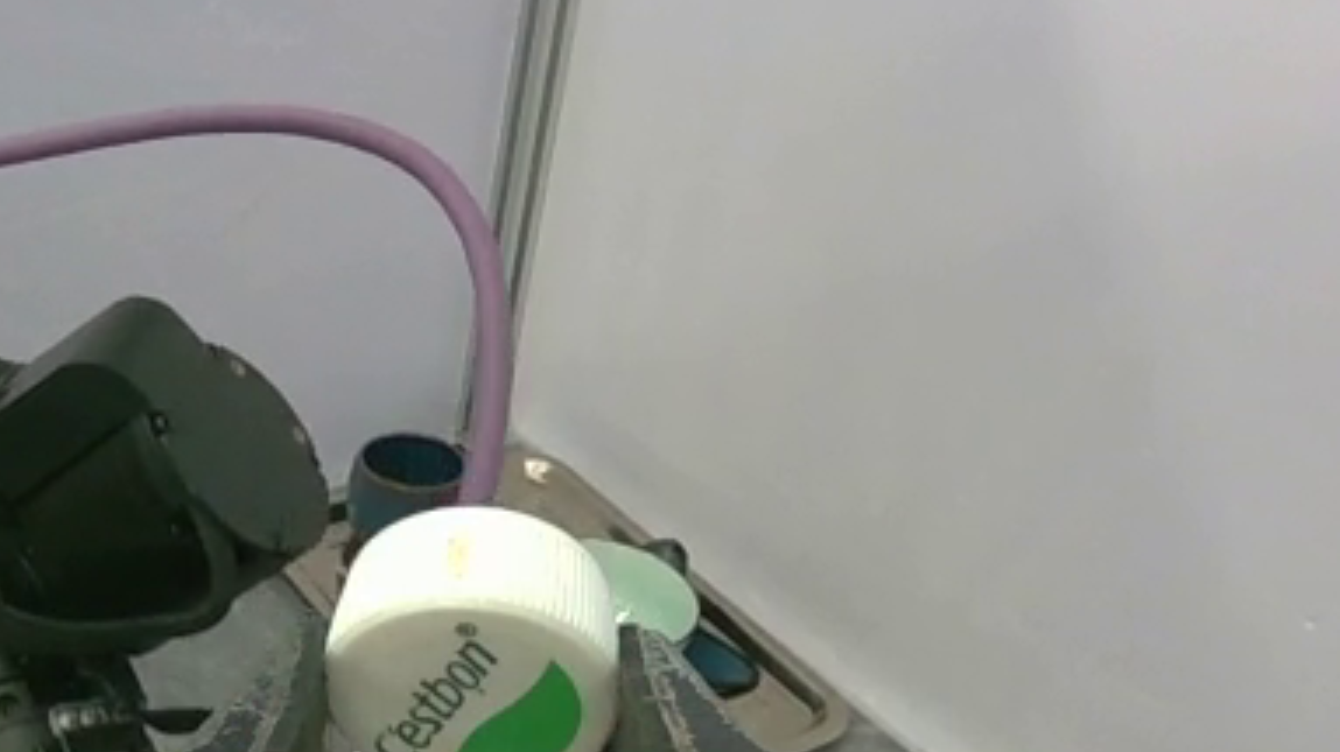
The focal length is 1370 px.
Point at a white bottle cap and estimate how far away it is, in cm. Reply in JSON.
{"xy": [477, 641], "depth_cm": 13.1}
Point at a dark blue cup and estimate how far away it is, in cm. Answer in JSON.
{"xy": [407, 470], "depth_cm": 94.3}
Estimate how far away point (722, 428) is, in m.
0.951
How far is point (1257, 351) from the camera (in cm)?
65.8
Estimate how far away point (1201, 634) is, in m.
0.710
